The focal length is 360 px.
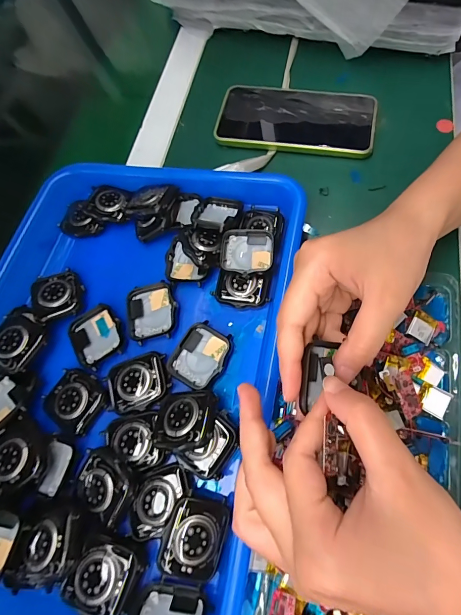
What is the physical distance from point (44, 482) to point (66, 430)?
0.109 ft

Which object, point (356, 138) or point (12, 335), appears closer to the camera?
point (12, 335)

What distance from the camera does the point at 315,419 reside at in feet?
0.607

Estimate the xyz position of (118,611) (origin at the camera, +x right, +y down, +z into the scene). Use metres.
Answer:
(-0.057, 0.167, 0.242)

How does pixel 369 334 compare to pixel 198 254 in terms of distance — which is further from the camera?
pixel 198 254

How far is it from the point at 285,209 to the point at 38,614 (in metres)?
0.301

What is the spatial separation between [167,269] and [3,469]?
0.541 feet

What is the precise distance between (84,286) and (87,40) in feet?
2.496

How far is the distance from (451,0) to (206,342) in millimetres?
371

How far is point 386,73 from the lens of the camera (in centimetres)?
32.7

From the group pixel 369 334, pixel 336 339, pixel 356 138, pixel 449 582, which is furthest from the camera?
pixel 356 138

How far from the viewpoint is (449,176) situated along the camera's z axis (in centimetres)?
21.4

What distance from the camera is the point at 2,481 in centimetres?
27.4

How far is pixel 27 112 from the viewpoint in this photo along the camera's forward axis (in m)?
1.569

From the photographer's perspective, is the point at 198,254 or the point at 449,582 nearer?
the point at 449,582

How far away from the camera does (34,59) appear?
0.982 metres

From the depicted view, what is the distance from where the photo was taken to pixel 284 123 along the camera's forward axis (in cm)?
48.3

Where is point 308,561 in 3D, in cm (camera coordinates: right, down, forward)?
(3.3, 9.7, 15.2)

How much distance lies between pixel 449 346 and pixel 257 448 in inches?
6.28

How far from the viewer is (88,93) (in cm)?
118.1

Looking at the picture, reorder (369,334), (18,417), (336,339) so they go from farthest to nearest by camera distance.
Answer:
(18,417)
(336,339)
(369,334)

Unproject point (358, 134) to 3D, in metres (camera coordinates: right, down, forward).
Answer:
(0.182, -0.248, 0.453)

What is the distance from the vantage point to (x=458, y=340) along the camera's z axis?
0.812 ft
